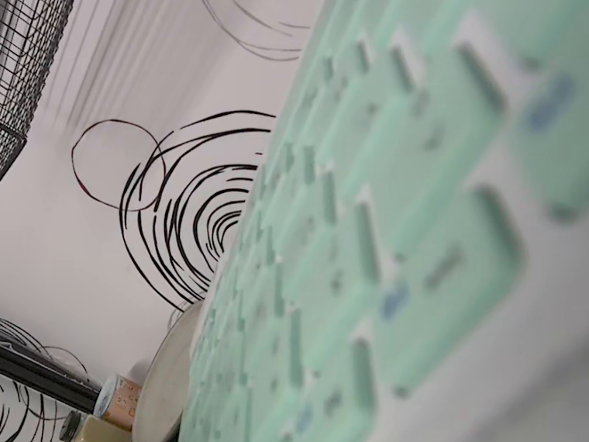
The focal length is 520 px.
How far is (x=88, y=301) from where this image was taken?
0.738 meters

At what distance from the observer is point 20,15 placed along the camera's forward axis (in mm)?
475

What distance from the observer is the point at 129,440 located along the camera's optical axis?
686mm

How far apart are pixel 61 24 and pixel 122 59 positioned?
86mm

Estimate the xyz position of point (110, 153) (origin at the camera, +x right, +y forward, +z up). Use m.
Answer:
(-0.218, 0.594, 0.074)

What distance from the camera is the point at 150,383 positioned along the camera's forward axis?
2.305ft

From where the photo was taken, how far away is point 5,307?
75.4cm

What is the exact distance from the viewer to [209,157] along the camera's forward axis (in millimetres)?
597

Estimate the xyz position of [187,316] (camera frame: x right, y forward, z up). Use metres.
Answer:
(-0.149, 0.694, -0.123)

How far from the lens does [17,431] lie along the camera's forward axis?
73.2 centimetres

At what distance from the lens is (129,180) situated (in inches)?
24.19

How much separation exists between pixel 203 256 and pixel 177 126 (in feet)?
0.565

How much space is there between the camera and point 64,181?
0.617 meters

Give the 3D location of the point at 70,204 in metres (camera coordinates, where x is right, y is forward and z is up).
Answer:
(-0.290, 0.635, 0.021)
